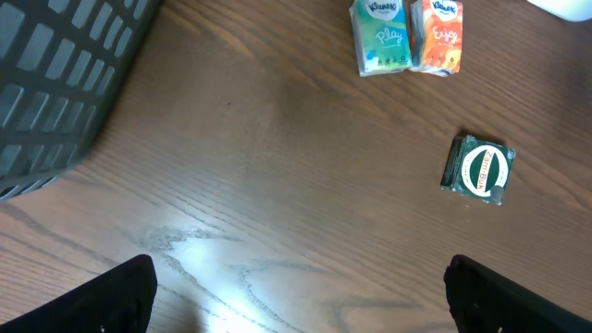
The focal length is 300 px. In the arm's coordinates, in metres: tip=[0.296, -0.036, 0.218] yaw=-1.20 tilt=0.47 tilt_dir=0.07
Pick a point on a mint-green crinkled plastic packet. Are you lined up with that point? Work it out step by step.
Mint-green crinkled plastic packet: at (379, 17)
Where the gripper would land: (265, 196)
Gap right in the picture ≈ 0.111 m
Gap up in the picture ≈ 0.182 m
Picture right, in the arm's axes = (cos(yaw), sin(yaw)) = (cos(-1.20), sin(-1.20)) = (0.362, -0.932)
Picture up, in the arm's axes = (-sin(yaw), cos(yaw)) = (0.932, 0.362)
Move = gap right * picture right + gap up * picture up = 0.111 * (0.362, -0.932) + 0.182 * (0.932, 0.362) = (0.210, -0.038) m
Target = tip + move = (0.296, -0.036) + (0.210, -0.038) = (0.506, -0.074) m
Distance to move = sqrt(0.210^2 + (-0.038)^2) = 0.213 m
Lined up (within 0.02 m)? 0.213 >= 0.02, so no
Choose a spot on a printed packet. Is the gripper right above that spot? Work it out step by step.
Printed packet: at (437, 14)
Where the gripper would land: (265, 196)
Gap right in the picture ≈ 0.168 m
Gap up in the picture ≈ 0.188 m
Picture right, in the arm's axes = (cos(yaw), sin(yaw)) = (cos(-1.20), sin(-1.20)) = (0.362, -0.932)
Picture up, in the arm's axes = (-sin(yaw), cos(yaw)) = (0.932, 0.362)
Move = gap right * picture right + gap up * picture up = 0.168 * (0.362, -0.932) + 0.188 * (0.932, 0.362) = (0.236, -0.089) m
Target = tip + move = (0.296, -0.036) + (0.236, -0.089) = (0.532, -0.125) m
Distance to move = sqrt(0.236^2 + (-0.089)^2) = 0.252 m
Lined up (within 0.02 m)? 0.252 >= 0.02, so no
